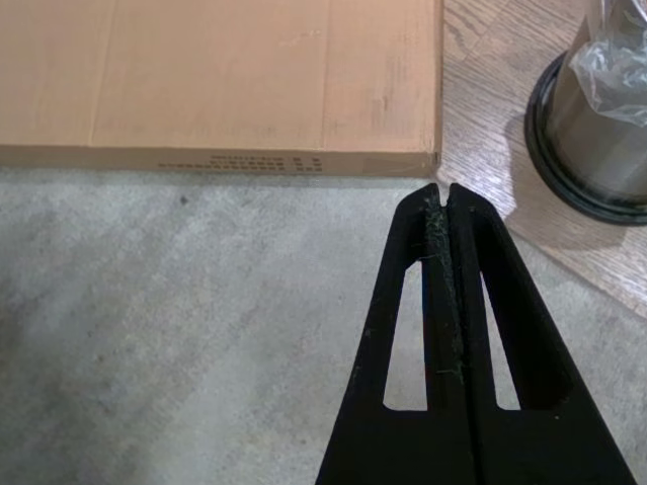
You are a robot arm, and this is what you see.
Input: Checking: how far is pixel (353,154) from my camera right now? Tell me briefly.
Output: Pixel (353,154) sits 70.5 centimetres from the camera.
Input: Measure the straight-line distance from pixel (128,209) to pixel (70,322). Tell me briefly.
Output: The Euclidean distance from pixel (128,209) to pixel (70,322) measures 14.2 centimetres.
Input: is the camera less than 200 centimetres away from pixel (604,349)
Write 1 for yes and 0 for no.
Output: 1
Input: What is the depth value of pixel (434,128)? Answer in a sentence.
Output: In this image, the depth of pixel (434,128) is roughly 69.8 centimetres.
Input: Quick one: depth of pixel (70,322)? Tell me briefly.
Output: Pixel (70,322) has a depth from the camera of 76.3 centimetres.
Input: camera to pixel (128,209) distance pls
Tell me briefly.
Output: The camera is separated from pixel (128,209) by 78.8 centimetres.
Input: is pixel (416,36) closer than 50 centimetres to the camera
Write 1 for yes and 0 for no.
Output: 0
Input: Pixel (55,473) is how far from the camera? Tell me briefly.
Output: The camera depth at pixel (55,473) is 72.6 centimetres.
